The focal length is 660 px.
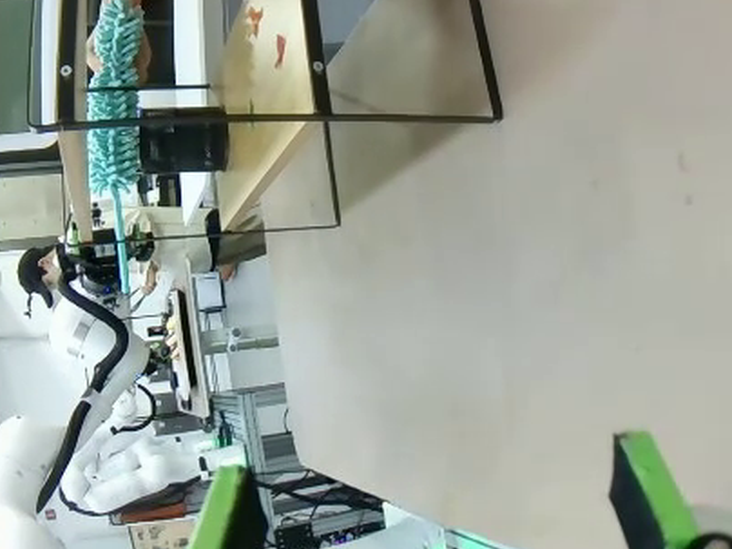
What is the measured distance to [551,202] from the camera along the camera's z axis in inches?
18.55

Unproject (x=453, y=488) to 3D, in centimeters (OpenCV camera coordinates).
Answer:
(9.0, 22.5, 65.2)

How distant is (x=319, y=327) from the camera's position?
100.7cm

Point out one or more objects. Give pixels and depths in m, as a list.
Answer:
- shelf (270, 42): 0.535 m

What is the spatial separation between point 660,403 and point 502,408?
18.8 cm

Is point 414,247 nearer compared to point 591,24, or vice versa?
point 591,24

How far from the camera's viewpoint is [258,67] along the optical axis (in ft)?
1.89

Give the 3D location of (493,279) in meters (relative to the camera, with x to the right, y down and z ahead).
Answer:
(0.110, 0.005, 0.552)

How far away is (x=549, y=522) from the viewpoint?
0.50m

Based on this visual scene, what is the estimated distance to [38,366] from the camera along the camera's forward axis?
18.106 feet

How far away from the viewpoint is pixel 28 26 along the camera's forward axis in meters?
0.42

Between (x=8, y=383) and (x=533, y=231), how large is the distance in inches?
240.07

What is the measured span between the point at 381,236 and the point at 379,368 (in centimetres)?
16.8

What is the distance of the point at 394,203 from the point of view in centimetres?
71.8

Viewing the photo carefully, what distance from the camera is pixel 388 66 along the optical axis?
27.62 inches

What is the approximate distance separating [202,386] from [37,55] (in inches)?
81.02

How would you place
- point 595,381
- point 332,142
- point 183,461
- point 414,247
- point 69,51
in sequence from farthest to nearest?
point 183,461, point 332,142, point 414,247, point 595,381, point 69,51

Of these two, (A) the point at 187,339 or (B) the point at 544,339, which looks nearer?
(B) the point at 544,339
